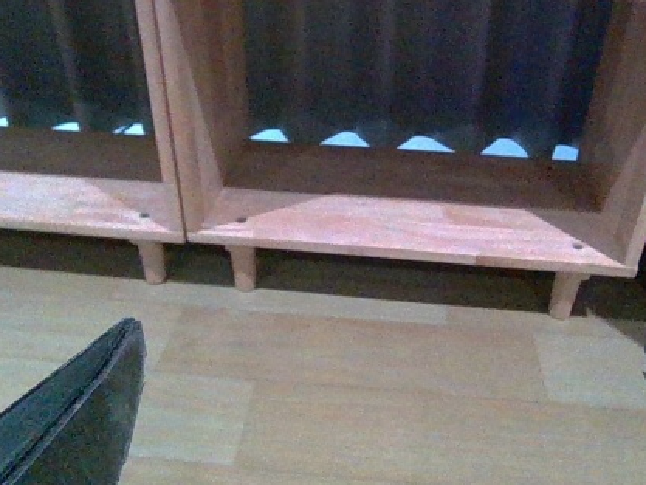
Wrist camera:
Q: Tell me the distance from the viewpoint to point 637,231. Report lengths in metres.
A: Depth: 0.777 m.
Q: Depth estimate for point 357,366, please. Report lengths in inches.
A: 32.6 in.
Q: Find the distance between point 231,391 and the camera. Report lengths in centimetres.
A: Somewhere near 79.8 cm.
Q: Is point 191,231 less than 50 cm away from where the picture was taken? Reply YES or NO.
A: NO
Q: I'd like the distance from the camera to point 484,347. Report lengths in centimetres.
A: About 84.8 cm.
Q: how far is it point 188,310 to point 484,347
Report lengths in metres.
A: Estimated: 0.424 m.
